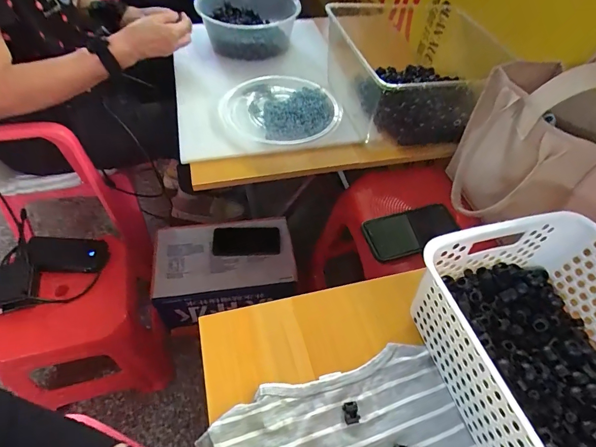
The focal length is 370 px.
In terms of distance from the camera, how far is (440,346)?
375mm

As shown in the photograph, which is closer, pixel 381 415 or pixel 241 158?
pixel 381 415

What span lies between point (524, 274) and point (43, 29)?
84.3cm

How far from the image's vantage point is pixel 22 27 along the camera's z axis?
1.993ft

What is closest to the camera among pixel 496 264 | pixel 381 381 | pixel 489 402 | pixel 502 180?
pixel 489 402

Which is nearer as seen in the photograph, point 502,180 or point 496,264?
point 496,264

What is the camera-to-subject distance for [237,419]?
1.154 ft

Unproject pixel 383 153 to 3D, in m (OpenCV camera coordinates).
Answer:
(0.156, -0.129, 0.670)

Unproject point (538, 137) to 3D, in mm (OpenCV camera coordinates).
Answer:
(316, -113, 480)

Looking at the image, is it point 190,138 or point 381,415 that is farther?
point 190,138

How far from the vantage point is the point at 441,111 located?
2.374 ft

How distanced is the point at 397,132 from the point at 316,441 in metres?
0.551

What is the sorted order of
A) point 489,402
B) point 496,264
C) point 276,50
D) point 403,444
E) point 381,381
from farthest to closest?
point 276,50 → point 496,264 → point 381,381 → point 403,444 → point 489,402

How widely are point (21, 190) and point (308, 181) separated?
0.654 metres

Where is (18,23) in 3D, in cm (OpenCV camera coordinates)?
(-45.8, -32.7, 59.8)

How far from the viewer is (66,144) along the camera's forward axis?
0.741m

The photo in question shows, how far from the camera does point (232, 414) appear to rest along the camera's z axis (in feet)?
1.154

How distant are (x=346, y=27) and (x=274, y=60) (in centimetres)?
38.3

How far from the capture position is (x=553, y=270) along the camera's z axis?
0.436m

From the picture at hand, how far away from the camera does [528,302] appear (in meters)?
0.419

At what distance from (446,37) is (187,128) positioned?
651 millimetres

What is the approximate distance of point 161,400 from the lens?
0.861m

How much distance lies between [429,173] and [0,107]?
30.40 inches
